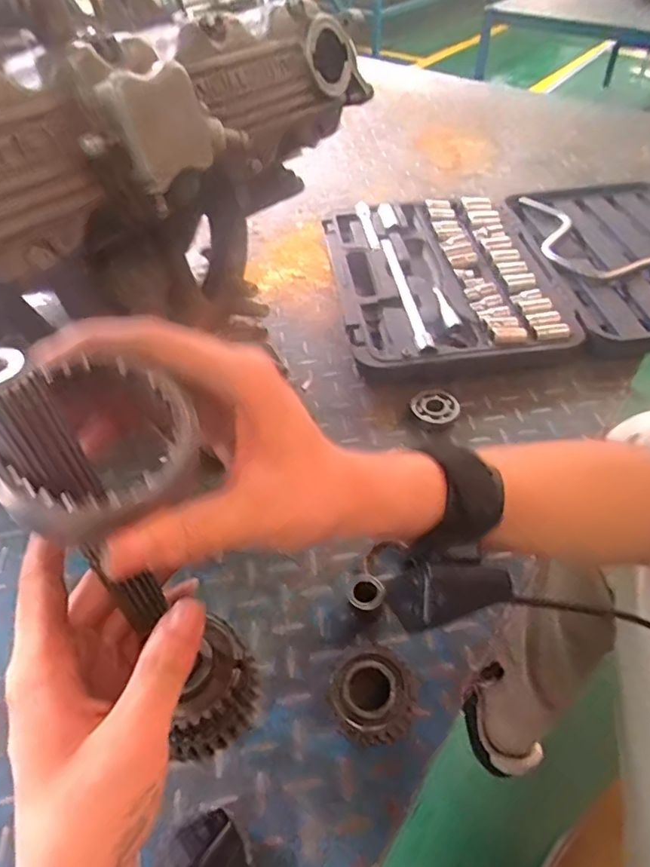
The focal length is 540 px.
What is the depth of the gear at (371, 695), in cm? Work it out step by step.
Edge pixels: (371, 645), (371, 745)
Physical size ~ 7.2 cm
Apparent size = 745 - 645 = 100 px
Distance from the camera = focal length * physical size / apparent size = 540 * 7.2 / 100 = 38.9 cm
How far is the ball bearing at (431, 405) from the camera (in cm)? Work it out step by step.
Edge pixels: (408, 408), (461, 408)
Physical size ~ 5.8 cm
Apparent size = 461 - 408 = 53 px
Distance from the camera = focal length * physical size / apparent size = 540 * 5.8 / 53 = 59.1 cm
